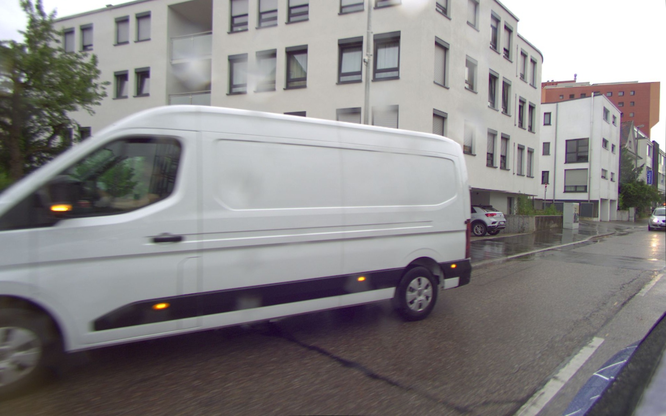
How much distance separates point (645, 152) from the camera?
5143 centimetres

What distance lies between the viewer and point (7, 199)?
2630 millimetres

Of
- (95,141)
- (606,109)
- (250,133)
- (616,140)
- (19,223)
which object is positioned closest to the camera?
(19,223)

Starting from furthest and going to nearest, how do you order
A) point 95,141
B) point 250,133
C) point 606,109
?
point 606,109
point 250,133
point 95,141

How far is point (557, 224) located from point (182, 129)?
22.8 metres

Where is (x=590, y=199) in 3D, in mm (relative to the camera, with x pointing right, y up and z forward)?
(24605, 454, 32307)

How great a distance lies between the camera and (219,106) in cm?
344

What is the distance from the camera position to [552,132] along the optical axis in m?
34.6

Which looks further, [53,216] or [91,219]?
[91,219]

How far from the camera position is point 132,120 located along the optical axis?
302cm

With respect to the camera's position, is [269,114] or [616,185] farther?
[616,185]

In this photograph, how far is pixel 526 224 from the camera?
18.8 metres

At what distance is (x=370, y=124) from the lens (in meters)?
4.28

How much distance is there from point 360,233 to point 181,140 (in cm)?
213

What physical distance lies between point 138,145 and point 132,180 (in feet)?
0.99

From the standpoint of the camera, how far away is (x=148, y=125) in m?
3.11

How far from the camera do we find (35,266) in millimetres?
2661

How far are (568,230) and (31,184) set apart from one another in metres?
25.3

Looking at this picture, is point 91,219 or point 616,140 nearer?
point 91,219

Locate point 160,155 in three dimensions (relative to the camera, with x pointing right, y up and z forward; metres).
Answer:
(-1.51, 0.42, 3.08)

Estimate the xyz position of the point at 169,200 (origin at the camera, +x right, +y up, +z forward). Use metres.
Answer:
(-1.45, 0.03, 3.14)

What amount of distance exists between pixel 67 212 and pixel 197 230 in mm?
991

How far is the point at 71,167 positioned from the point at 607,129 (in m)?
41.5
